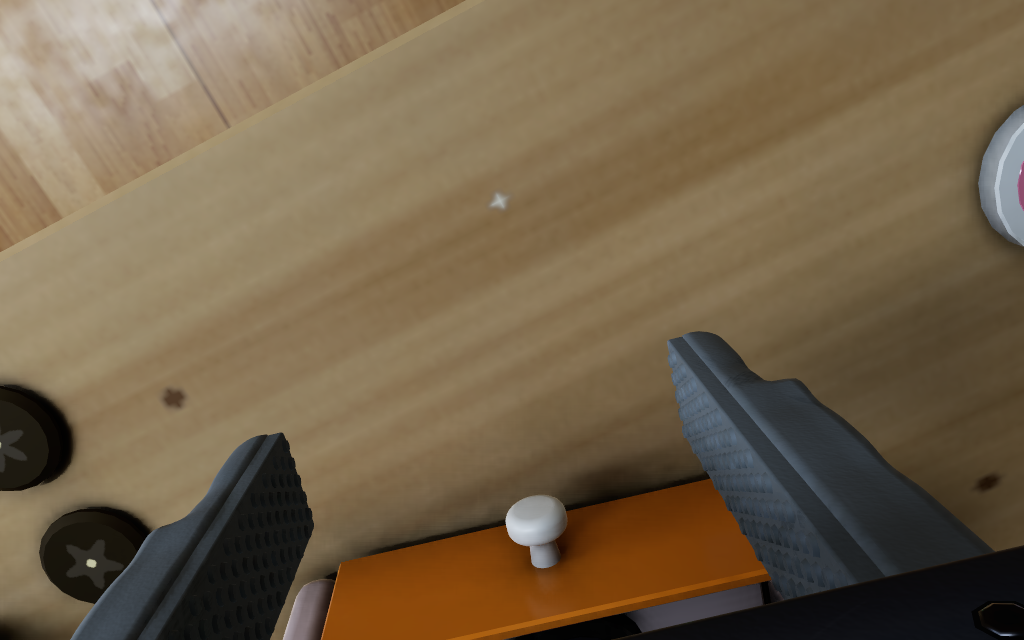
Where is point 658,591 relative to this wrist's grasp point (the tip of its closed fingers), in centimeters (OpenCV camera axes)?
(5.4, 6.4, 8.9)

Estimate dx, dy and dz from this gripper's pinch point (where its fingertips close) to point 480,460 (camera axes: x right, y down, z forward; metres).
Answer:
(-0.007, 0.031, 0.151)

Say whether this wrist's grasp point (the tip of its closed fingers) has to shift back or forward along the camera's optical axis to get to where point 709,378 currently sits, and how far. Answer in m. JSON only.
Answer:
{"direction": "back", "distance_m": 0.031}

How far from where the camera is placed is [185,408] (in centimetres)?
32.2

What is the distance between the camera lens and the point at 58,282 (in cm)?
30.4

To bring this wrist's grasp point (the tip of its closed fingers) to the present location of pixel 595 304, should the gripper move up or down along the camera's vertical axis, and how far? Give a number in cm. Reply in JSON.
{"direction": "up", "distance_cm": 3.1}

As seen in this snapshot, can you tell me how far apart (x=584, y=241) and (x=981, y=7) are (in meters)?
0.16

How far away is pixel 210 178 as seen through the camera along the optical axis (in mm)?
294

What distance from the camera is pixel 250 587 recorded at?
0.14m

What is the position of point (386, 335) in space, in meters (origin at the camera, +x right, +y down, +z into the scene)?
(-0.048, 0.006, 0.316)

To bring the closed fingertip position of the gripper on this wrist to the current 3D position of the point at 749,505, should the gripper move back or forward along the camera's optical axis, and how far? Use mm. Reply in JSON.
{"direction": "back", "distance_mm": 53}

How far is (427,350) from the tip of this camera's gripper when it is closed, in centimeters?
13.8

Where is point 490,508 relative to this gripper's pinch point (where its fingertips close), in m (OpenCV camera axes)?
(-0.003, 0.052, 0.158)

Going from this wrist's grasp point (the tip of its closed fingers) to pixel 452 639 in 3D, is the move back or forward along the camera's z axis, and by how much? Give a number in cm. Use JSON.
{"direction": "forward", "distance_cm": 9.1}

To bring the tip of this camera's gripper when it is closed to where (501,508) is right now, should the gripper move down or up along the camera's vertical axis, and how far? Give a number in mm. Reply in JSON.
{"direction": "down", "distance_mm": 52}

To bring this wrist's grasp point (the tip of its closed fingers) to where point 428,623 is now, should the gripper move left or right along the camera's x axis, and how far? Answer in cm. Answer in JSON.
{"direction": "left", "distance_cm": 2.3}

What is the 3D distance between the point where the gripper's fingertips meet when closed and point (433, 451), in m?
0.15

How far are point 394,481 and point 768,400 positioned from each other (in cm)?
22.5

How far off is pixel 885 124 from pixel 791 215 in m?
0.04

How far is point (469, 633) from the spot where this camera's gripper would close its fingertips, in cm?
12.1
